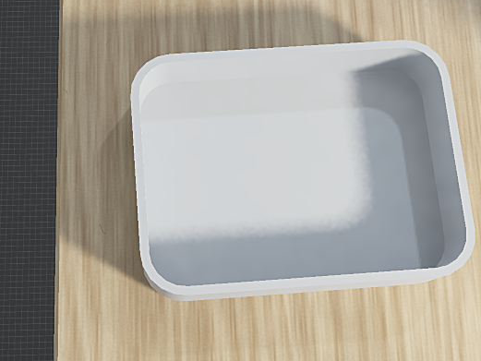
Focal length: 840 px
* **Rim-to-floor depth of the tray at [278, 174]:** 2.8 cm
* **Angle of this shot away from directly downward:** 14 degrees
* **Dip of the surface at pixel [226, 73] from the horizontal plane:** 90 degrees
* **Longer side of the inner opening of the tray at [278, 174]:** 13.3 cm
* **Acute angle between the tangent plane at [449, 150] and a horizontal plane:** 89 degrees
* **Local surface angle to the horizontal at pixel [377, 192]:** 0 degrees
